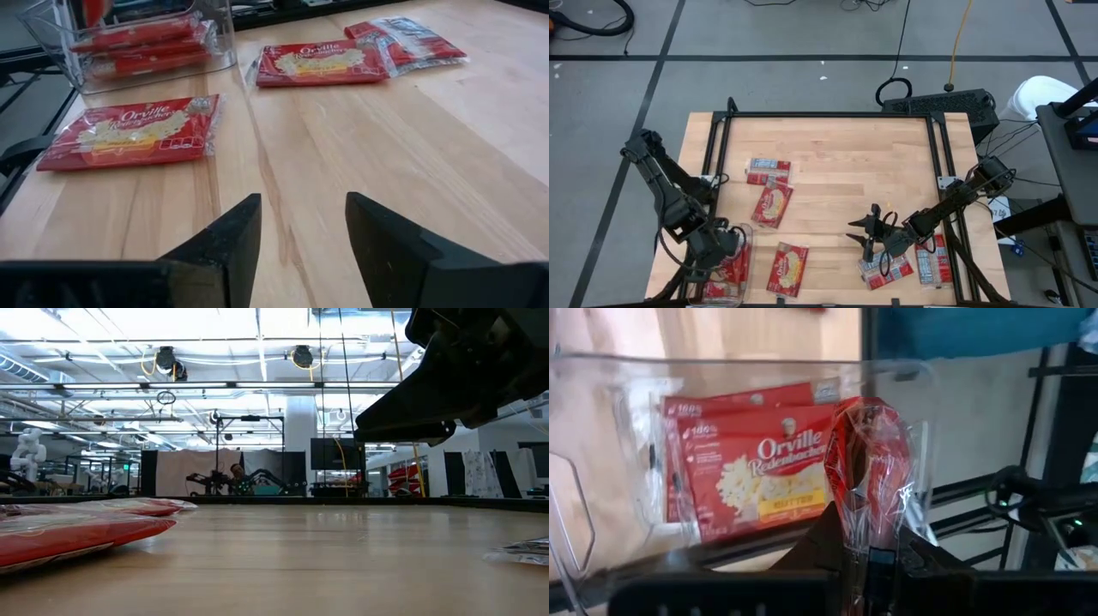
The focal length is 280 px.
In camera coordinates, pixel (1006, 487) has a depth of four hundred nine millimetres.
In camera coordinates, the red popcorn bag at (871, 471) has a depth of seventy-five millimetres.
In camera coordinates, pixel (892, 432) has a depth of eighty millimetres.
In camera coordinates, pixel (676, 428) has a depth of two hundred twenty-seven millimetres.
